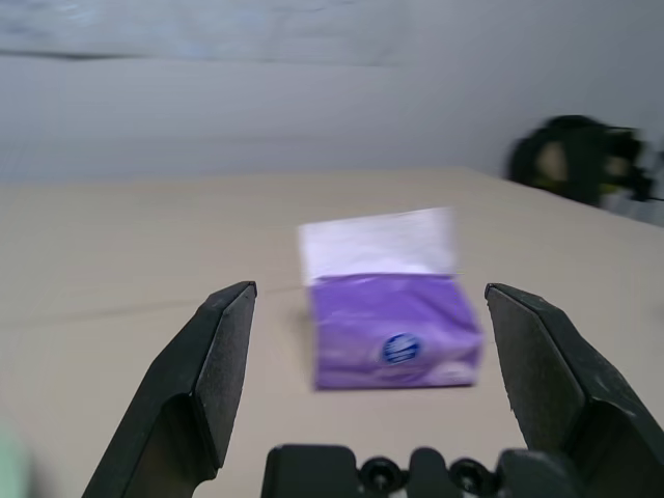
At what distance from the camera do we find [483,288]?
471 mm

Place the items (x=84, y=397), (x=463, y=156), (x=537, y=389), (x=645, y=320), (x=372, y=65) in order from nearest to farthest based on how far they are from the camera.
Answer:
(x=537, y=389) → (x=84, y=397) → (x=645, y=320) → (x=372, y=65) → (x=463, y=156)

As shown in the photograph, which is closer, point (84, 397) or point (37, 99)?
point (84, 397)

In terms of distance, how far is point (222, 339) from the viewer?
0.303 ft

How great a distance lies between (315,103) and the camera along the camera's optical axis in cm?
109.8

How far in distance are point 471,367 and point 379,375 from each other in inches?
2.57

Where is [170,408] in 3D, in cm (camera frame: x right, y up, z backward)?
(-2.9, -2.8, -7.2)

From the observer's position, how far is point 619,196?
5.015 feet

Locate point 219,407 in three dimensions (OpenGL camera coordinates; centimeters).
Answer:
(-2.5, -3.3, -8.6)

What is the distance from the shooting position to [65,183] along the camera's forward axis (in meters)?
0.96

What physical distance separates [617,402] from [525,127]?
154.3 cm

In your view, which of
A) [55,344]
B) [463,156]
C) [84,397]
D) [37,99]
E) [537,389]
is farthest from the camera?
[463,156]

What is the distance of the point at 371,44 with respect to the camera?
110.0 centimetres

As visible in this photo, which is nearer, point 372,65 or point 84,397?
point 84,397

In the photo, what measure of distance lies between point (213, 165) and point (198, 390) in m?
1.05

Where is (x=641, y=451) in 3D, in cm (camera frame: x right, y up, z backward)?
(4.8, -3.1, -6.4)

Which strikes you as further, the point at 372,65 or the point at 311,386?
the point at 372,65

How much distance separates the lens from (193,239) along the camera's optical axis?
61.9cm

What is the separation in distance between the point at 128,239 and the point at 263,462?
0.49 meters

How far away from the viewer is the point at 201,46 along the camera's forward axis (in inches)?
37.28

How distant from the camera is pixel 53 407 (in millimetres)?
277

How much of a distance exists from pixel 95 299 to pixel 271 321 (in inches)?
7.73

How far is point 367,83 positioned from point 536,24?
599 mm
